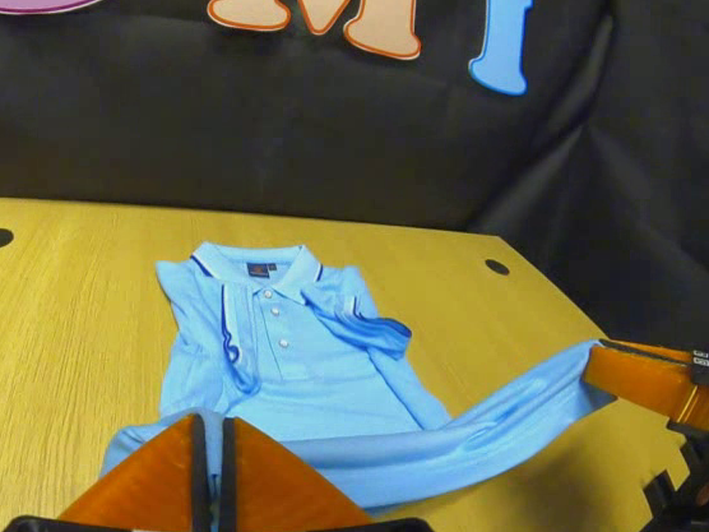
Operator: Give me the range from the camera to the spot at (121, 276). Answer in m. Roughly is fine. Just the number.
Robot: 0.40
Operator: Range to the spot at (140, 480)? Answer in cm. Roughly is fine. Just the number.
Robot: 9
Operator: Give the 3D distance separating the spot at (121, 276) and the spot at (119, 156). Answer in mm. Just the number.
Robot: 214
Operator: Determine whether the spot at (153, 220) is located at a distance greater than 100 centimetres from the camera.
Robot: no
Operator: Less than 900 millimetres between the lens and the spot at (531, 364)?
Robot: yes
